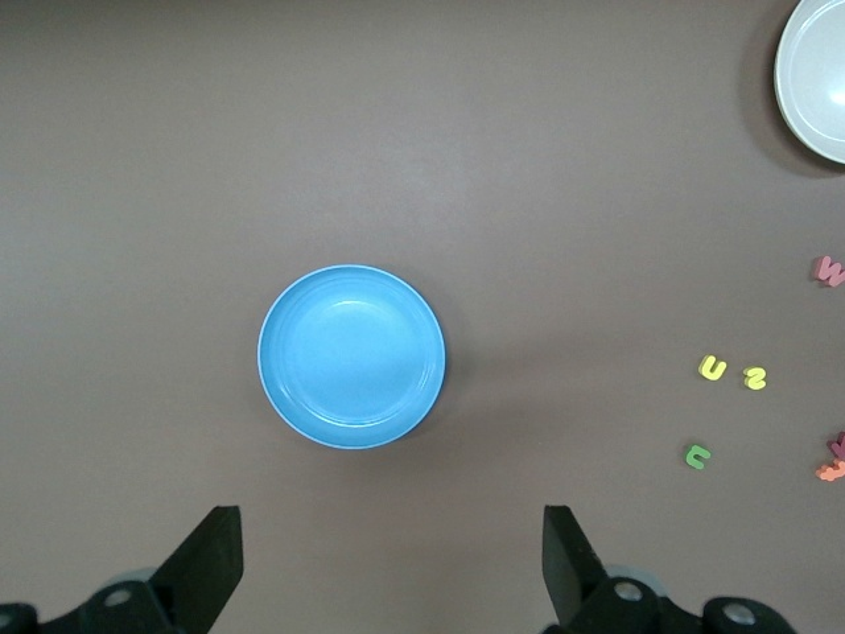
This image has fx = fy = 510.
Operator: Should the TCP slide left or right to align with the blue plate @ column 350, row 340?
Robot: Left
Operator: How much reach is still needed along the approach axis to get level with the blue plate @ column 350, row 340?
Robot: 39.3 cm
